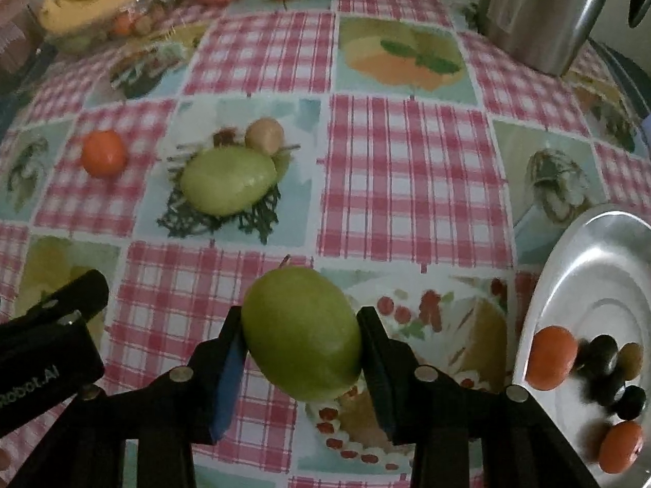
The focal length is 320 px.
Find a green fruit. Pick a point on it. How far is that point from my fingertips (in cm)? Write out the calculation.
Where the fingertips would meet: pixel (302, 321), depth ≈ 12.9 cm
Green fruit: pixel (302, 334), depth ≈ 9.0 cm
Forward = object depth − fingertip depth = 9.0 − 12.9 = -3.9 cm
Right of the fingertips ≈ 0.0 cm
Down from the fingertips ≈ -0.7 cm
Total distance = √(forward² + right² + down²) = √((-3.9)² + 0.0² + (-0.7)²) = 4.0 cm
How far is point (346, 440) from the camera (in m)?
0.136
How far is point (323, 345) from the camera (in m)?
0.090
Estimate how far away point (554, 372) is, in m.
0.110
